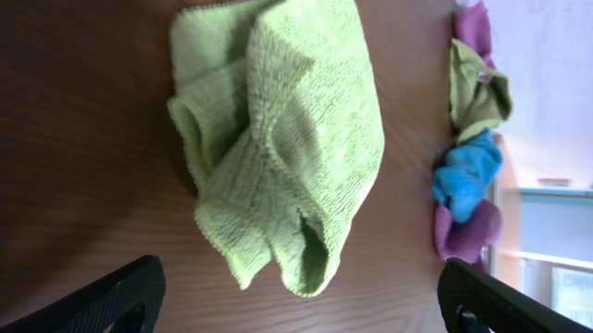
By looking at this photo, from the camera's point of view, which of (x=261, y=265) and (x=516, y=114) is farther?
(x=516, y=114)

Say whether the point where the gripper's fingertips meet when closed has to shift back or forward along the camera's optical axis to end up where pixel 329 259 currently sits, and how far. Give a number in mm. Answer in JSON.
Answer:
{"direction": "forward", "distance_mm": 47}

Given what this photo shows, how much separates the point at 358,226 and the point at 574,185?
7.464 ft

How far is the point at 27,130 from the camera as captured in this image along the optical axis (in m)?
0.09

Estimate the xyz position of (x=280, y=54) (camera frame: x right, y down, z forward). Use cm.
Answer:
(-0.7, -4.2, 11.0)

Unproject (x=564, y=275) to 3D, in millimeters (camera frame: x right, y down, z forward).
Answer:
(2442, 994, 2737)

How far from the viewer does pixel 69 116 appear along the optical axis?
101mm

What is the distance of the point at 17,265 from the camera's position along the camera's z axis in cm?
9.2

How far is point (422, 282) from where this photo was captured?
419 mm

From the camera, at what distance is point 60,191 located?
0.10m

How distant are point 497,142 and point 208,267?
1370 millimetres

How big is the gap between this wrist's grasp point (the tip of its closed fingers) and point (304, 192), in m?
0.04

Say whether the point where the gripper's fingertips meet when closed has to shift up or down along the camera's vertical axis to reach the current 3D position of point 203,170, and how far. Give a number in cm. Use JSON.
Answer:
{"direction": "up", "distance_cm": 3.2}

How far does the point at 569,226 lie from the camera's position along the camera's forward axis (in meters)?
2.63

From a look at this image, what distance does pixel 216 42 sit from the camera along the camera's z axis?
0.447ft

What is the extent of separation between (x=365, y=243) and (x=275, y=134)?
0.626 feet

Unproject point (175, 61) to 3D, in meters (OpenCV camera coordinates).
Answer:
(-0.053, -0.045, 0.128)

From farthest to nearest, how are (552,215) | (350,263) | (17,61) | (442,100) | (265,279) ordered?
(552,215)
(442,100)
(350,263)
(265,279)
(17,61)

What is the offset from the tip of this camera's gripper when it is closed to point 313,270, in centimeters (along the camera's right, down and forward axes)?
(0.8, 1.8, 5.6)

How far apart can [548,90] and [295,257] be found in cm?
102.1

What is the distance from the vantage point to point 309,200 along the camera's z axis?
0.13 meters

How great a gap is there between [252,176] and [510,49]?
817mm

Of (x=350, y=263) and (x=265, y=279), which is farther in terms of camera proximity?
(x=350, y=263)

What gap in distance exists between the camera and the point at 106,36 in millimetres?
109

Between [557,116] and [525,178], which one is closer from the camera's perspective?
[557,116]

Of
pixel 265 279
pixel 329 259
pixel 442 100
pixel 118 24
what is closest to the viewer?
pixel 118 24

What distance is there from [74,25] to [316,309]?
210mm
